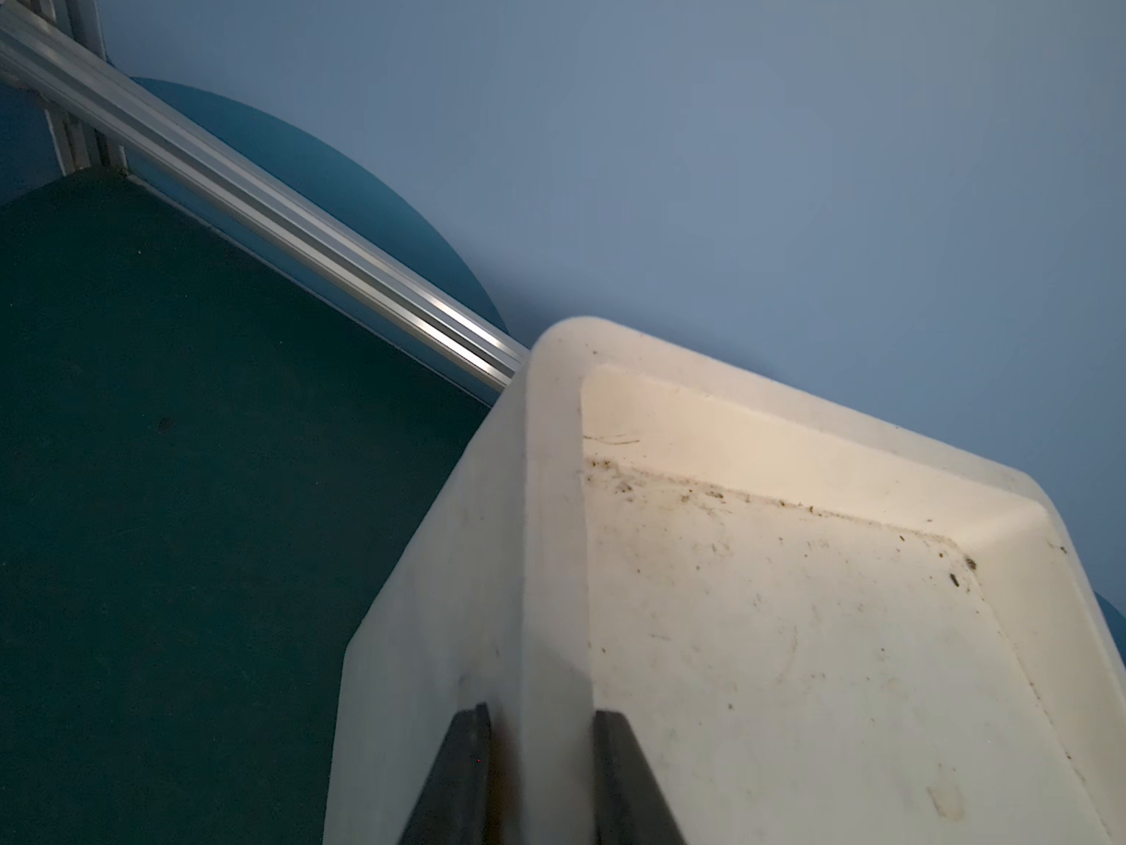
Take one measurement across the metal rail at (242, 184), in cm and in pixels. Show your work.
Real size ≈ 3.8 cm
Edges: (225, 212), (255, 166)
Apparent size = √((255 - 225)² + (212 - 166)²) = 55 px
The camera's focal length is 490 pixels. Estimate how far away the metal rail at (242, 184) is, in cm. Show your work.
Distance from the camera = focal length × real size / apparent size = 490 × 3.8 / 55 = 33.9 cm
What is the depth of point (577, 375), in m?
0.123
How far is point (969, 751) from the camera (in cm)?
17.3
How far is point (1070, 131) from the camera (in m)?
0.244
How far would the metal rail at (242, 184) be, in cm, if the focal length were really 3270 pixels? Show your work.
Distance from the camera = focal length × real size / apparent size = 3270 × 3.8 / 55 = 225.9 cm
